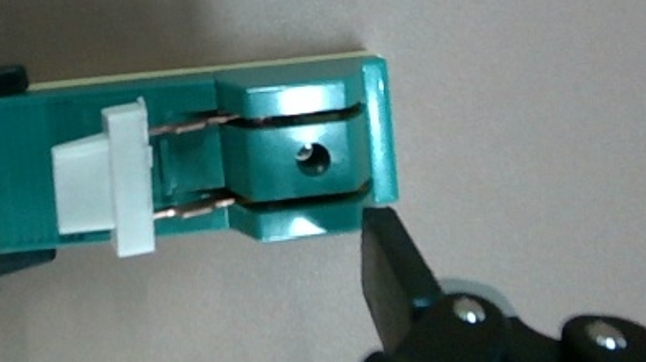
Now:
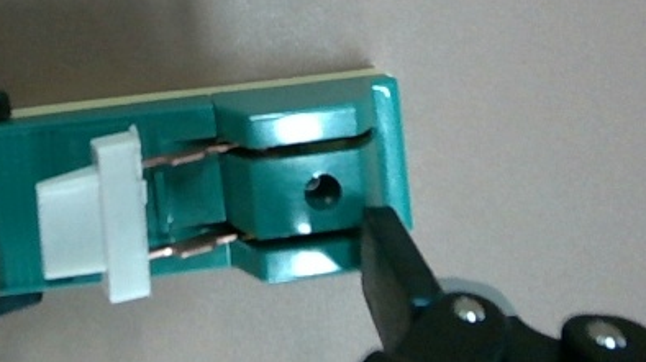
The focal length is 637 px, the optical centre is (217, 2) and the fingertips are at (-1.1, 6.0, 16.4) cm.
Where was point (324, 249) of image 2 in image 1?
[315, 212]
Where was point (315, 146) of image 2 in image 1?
[307, 118]
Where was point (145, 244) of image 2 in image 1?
[150, 205]
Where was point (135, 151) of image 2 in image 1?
[142, 119]
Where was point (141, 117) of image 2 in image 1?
[148, 89]
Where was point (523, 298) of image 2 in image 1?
[507, 271]
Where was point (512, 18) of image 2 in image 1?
[498, 5]
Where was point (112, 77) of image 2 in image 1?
[121, 54]
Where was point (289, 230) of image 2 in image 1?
[282, 194]
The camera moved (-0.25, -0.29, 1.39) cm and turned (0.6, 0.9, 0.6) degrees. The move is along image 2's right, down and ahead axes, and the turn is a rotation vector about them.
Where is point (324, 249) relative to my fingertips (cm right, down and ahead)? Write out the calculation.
Match in image 1: (315, 212)
Lens distortion: small
With the camera's turn undone = (315, 212) rotated by (-0.6, -0.9, -0.6) degrees = (307, 218)
Disparity in y = 218 - 249 = -31 px
Pixels from centre = 218 - 2 = 216 px
Depth = (focal length * move down - pixels from centre * move ahead) / disparity = (637 * (-0.29) - 216 * 1.39) / (-31) = (-184.73 - 300.24) / (-31) = -484.97 / (-31) = 15.6 cm
Right of the camera = (x - centre x) * depth / focal length = (324 - 217) * 15.6 / 637 = 2.6 cm
Down from the camera = (y - centre y) * depth / focal length = (249 - 2) * 15.6 / 637 = 6.0 cm
From the fingertips = (right, down, depth) - fingertips = (2.6, 6.0, 15.6) - (-1.1, 6.0, 16.4) = (3.7, 0.0, -0.8) cm
Between the fingers? maybe
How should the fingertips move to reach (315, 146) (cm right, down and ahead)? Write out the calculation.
Match in image 1: (307, 118)
Lens distortion: small
With the camera's turn undone = (307, 118) rotated by (-0.6, -0.9, -0.6) degrees = (298, 124)
Disparity in y = 124 - 146 = -22 px
Pixels from centre = 124 - 2 = 122 px
Depth = (focal length * move down - pixels from centre * move ahead) / disparity = (637 * (-0.29) - 122 * 1.39) / (-22) = (-184.73 - 169.58) / (-22) = -354.31 / (-22) = 16.1 cm
Right of the camera = (x - centre x) * depth / focal length = (315 - 217) * 16.1 / 637 = 2.5 cm
Down from the camera = (y - centre y) * depth / focal length = (146 - 2) * 16.1 / 637 = 3.6 cm
From the fingertips = (right, down, depth) - fingertips = (2.5, 3.6, 16.1) - (-1.1, 6.0, 16.4) = (3.6, -2.4, -0.3) cm
Between the fingers? no
